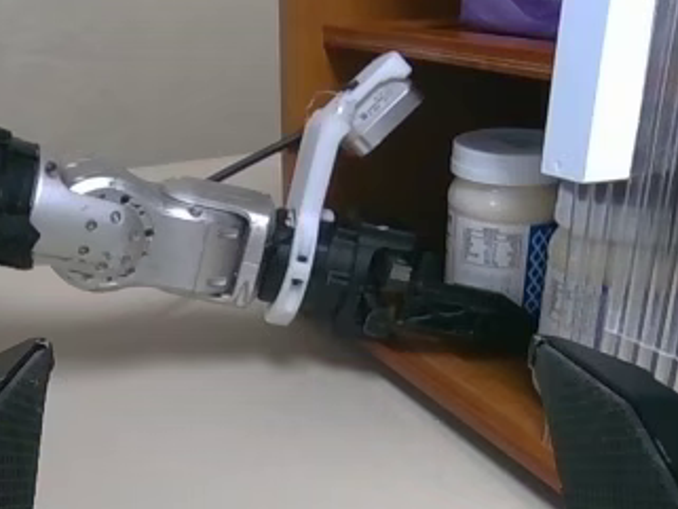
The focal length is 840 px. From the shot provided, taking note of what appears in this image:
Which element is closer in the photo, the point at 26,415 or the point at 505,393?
the point at 26,415

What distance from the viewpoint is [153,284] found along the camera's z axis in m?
0.365

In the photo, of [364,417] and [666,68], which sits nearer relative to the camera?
[666,68]

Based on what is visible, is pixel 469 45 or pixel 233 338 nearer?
pixel 469 45

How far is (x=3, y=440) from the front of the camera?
0.270 feet

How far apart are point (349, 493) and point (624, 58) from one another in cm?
17.8

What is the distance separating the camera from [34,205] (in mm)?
333

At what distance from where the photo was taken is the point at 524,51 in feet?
0.994

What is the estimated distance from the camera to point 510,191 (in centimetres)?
36.0

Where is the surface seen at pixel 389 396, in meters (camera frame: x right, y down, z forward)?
(0.023, 0.066, 0.388)

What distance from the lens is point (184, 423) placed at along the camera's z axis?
0.364 m

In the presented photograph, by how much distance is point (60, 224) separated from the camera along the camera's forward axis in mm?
339

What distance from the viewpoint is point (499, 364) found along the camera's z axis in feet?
1.206

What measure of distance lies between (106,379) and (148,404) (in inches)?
1.33

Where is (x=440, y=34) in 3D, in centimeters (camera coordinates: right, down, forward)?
(4.0, -9.0, 35.7)

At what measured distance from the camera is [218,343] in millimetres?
439

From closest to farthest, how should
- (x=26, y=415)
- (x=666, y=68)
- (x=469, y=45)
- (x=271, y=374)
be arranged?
(x=26, y=415) < (x=666, y=68) < (x=469, y=45) < (x=271, y=374)

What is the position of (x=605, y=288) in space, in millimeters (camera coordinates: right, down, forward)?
(82, 11, 272)

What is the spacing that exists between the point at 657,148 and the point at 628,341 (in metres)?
0.059

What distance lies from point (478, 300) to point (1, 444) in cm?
30.4

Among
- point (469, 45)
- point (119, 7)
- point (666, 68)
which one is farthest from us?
point (119, 7)

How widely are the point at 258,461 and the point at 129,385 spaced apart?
0.303ft

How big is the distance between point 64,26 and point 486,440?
709 millimetres
